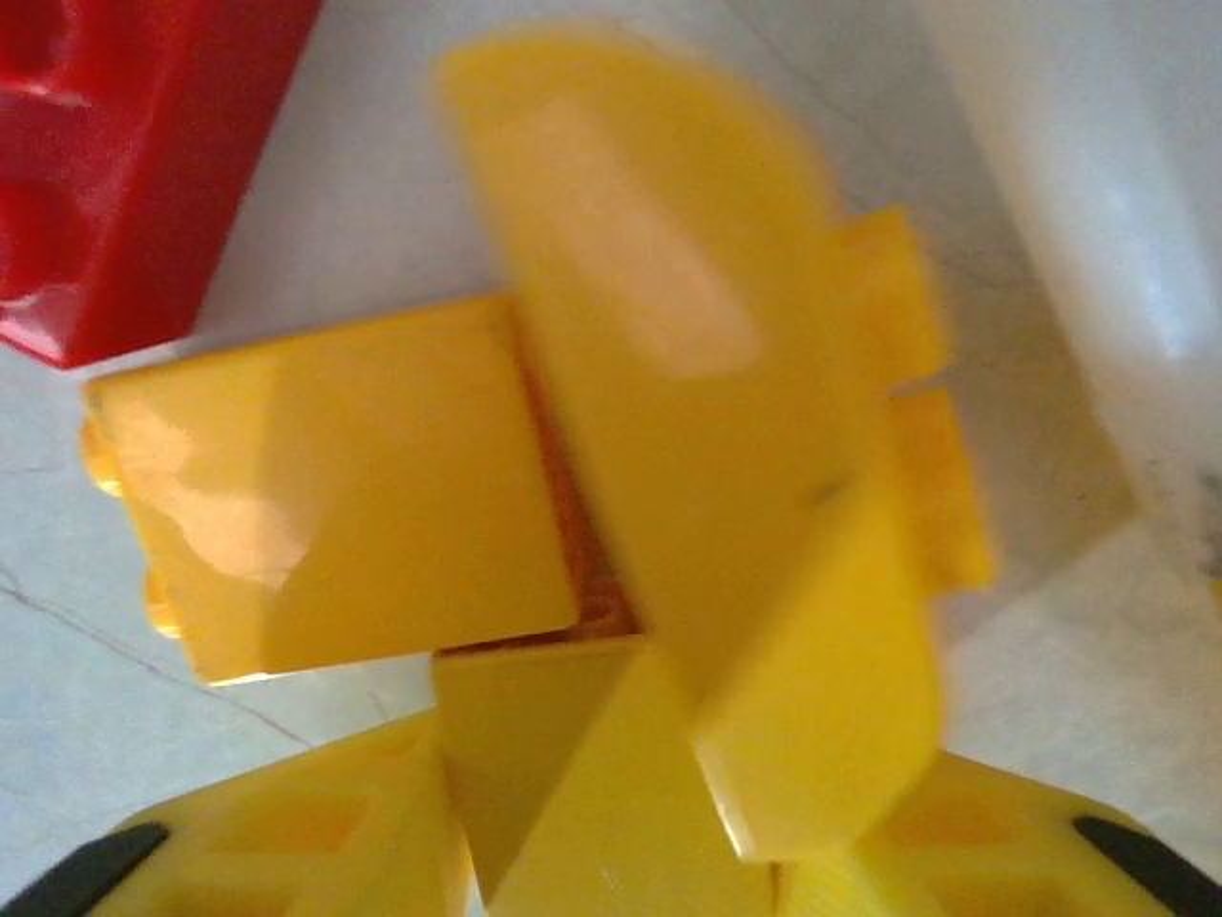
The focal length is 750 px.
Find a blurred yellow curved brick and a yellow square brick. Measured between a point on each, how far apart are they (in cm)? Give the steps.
Blurred yellow curved brick: pixel (688, 440), depth: about 5.8 cm
Yellow square brick: pixel (327, 497), depth: about 6.6 cm
Gap in the image plane: about 3.1 cm
Depth gap = 6.6 - 5.8 = 0.8 cm
Distance = sqrt(gap in the image plane^2 + depth gap^2) = sqrt(3.1^2 + 0.8^2) = 3.2 cm
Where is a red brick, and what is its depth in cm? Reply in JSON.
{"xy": [134, 155], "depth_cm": 5.5}
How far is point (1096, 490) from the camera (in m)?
0.08
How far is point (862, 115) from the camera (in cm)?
7.0
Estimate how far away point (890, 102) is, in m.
0.07
